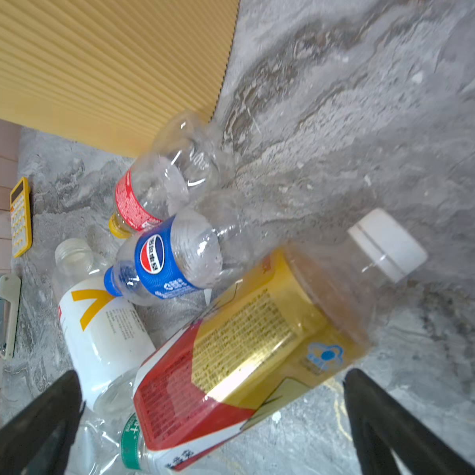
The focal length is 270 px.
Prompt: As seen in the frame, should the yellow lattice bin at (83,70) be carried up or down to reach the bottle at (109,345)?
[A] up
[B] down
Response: B

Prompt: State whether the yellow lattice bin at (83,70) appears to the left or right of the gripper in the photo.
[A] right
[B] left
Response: B

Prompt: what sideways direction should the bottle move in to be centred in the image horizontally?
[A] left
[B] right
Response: B

